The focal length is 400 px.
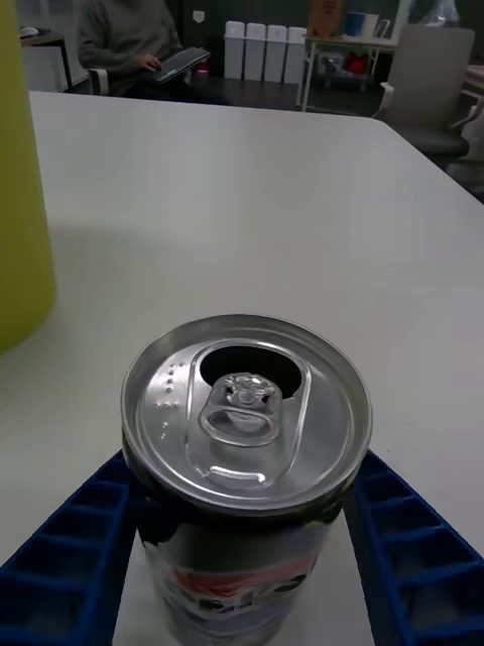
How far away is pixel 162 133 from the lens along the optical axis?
591mm

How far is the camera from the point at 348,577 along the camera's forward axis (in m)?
0.15

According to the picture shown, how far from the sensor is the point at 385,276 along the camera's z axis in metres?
0.32

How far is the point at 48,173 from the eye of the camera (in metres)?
0.45

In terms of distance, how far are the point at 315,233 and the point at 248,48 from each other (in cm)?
505.7

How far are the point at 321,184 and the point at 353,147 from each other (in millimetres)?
181

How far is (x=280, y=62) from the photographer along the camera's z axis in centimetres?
445.0

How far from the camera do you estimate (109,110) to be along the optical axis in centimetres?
67.4

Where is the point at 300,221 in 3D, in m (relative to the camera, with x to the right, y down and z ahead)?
(0.062, -0.103, 0.389)

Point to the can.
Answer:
(248, 455)

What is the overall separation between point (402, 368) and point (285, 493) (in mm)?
189

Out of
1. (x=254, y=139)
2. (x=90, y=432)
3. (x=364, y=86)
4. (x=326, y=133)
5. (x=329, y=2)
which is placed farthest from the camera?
(x=364, y=86)

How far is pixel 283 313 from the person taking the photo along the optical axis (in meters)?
0.27

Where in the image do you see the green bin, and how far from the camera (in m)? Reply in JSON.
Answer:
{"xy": [20, 171], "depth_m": 0.203}

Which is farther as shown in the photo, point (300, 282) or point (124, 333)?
point (300, 282)

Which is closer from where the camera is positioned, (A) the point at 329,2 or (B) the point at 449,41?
(B) the point at 449,41

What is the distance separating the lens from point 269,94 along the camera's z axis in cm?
437.6

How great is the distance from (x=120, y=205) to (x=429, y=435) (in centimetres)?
33.9

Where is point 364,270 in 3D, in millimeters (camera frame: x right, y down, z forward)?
(104, -46, 325)
